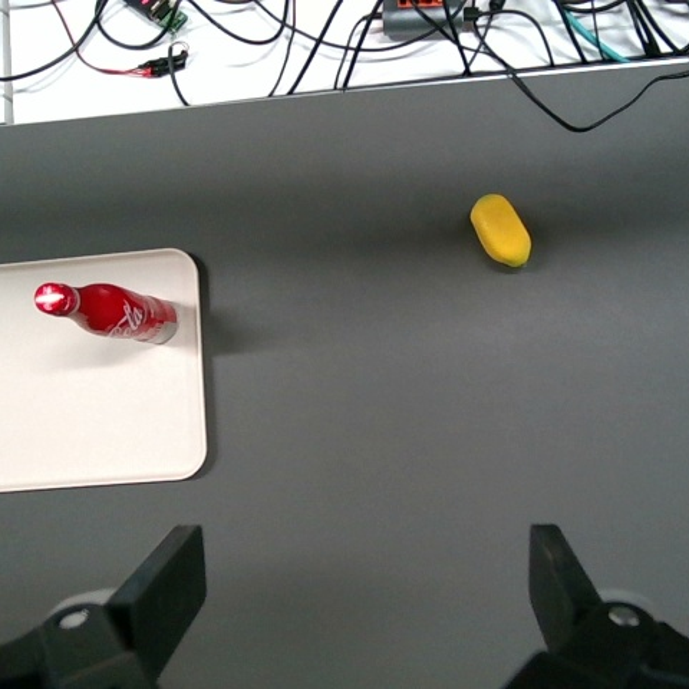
> With col = int(2 * x / width), which index would the bottle located at 104,309 get, column 0 or column 1?
column 0
> To put the bottle located at 104,309 dead centre, is aiming the camera a bit more to the left the correct fix?
yes
